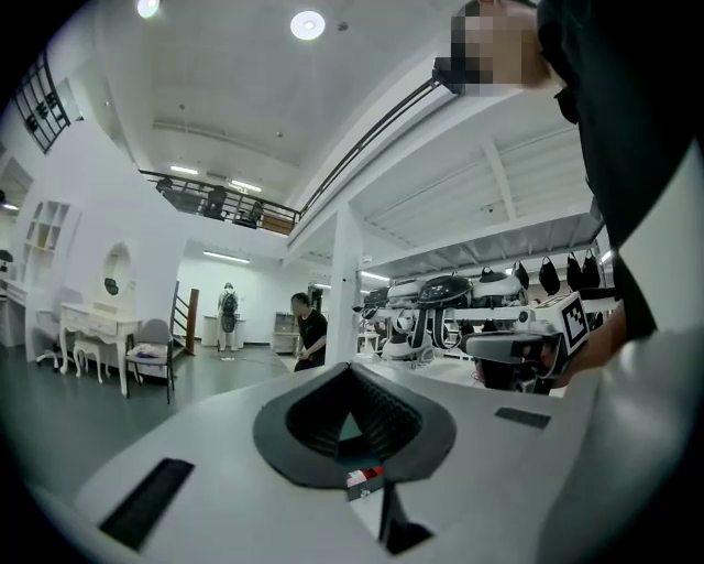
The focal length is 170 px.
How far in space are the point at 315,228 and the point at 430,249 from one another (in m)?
2.00

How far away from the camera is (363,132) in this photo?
2.71 meters

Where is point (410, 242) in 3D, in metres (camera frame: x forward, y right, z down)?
(3.335, 1.279, -0.847)

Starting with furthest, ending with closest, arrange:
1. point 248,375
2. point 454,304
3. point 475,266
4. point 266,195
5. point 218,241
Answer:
point 266,195, point 218,241, point 248,375, point 475,266, point 454,304

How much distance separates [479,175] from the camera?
54.81 inches

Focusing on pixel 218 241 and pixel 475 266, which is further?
pixel 218 241

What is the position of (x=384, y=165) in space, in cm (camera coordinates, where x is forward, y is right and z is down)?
(136.2, 32.4, -110.6)

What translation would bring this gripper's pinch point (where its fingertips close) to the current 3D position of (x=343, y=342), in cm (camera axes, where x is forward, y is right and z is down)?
(139.1, -6.7, 49.7)

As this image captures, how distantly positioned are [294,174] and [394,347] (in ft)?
21.30

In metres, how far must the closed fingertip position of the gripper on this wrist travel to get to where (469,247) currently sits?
1.13

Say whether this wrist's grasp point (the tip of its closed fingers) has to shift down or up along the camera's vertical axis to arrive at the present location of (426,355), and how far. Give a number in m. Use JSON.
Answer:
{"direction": "down", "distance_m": 0.518}

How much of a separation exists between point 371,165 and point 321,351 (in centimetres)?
210.4

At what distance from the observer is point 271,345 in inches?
170.63

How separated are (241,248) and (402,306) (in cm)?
403.6

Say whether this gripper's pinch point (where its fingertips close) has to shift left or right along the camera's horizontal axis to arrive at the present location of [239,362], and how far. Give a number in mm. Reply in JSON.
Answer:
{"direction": "left", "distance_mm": 2203}

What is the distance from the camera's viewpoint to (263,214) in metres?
3.85

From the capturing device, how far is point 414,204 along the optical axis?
6.925ft

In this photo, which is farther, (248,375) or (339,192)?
(248,375)

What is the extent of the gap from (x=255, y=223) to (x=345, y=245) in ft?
10.92

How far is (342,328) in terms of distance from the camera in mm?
1517

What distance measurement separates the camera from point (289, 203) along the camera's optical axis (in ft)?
19.38

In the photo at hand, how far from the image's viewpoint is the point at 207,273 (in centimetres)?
360.7

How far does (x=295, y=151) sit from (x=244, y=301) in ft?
15.67

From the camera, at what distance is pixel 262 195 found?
19.523 ft

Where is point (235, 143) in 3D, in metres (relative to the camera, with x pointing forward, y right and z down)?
(3.671, -3.568, -4.364)

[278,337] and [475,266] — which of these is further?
[278,337]

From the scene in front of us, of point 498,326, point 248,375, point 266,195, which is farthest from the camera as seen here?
point 266,195
